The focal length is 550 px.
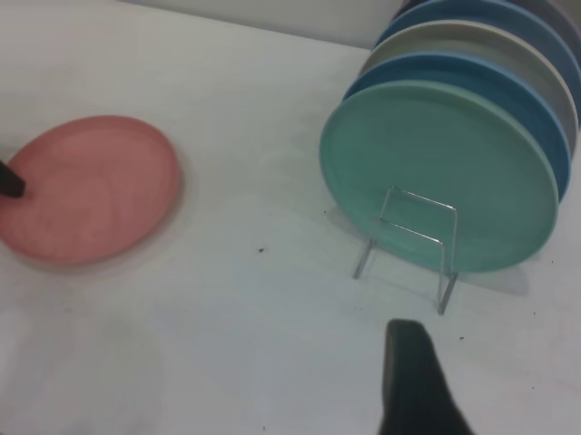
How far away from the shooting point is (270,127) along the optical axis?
66.1cm

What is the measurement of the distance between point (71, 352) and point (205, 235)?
16.8 centimetres

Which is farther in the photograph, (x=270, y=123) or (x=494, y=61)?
(x=270, y=123)

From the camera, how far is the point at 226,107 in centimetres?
68.8

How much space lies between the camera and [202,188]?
61.3 cm

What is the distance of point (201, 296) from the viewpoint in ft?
1.745

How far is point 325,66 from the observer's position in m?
0.718

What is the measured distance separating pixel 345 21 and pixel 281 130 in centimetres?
18.6

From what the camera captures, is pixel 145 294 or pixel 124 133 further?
pixel 124 133

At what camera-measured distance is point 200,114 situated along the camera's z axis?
684mm

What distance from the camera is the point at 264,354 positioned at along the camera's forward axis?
19.33 inches

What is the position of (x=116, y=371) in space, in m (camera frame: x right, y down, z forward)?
(-0.150, 0.133, 0.494)

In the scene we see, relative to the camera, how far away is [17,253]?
1.851 feet

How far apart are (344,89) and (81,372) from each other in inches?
17.25

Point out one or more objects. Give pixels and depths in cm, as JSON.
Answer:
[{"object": "rack", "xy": [414, 231], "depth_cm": 51.7}]

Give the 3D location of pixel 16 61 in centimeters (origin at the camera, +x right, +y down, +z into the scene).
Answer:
(-37.6, -22.6, 78.0)

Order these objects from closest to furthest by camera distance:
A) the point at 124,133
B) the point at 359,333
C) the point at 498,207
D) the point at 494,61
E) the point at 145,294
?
the point at 494,61, the point at 498,207, the point at 359,333, the point at 145,294, the point at 124,133

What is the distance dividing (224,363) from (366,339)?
0.127 m
